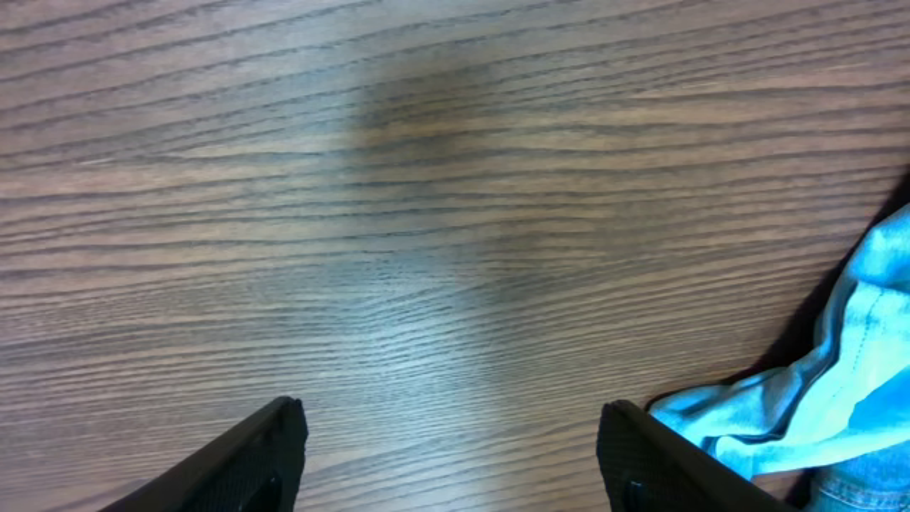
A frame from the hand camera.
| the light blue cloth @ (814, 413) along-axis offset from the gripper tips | 0.090 m |
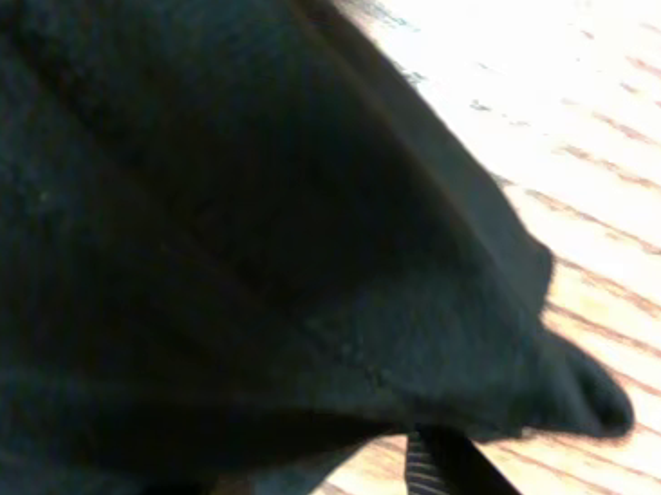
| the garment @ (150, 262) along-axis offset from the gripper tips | 0.008 m |
